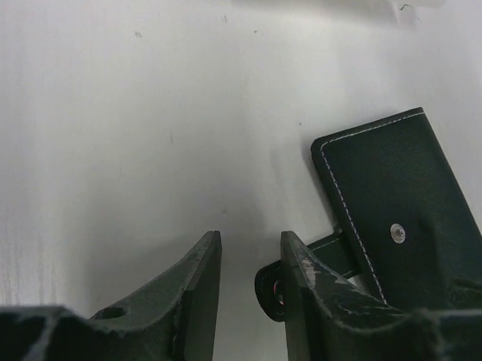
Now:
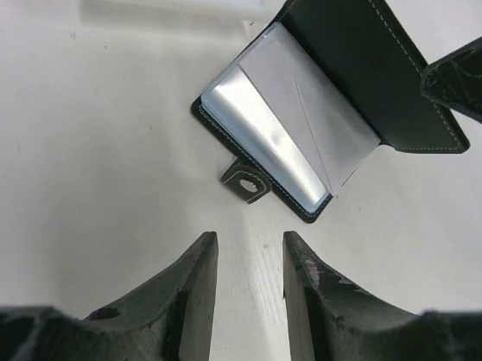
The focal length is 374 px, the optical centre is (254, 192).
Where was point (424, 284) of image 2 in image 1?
out of view
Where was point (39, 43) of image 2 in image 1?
[192, 27]
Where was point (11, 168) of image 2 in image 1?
[164, 162]
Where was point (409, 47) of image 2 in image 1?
moved
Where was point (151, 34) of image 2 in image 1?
[301, 18]
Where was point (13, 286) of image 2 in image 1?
hidden
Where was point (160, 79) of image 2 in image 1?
[309, 70]
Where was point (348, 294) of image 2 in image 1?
on the gripper
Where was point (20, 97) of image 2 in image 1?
[173, 85]
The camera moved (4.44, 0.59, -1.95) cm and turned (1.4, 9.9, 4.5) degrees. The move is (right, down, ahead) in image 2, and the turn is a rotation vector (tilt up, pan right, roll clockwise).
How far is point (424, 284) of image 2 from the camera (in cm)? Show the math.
In image 1: out of view, so can't triangulate
Estimated depth ≈ 27.7 cm
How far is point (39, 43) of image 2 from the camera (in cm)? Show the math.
In image 1: (192, 27)
Lens distortion: small
Corrected for the turn = (192, 27) rotated by (-1.4, -9.9, -4.5) degrees = (111, 38)
Parallax in x = 111 - 39 = 72 px
Pixels from centre = 111 - 254 = -143 px
Depth = (focal length × move right - pixels from centre × move ahead) / parallax = (374 × 4.44 - (-143) × (-1.95)) / 72 = (1660.56 - 278.85) / 72 = 1381.71 / 72 = 19.2 cm
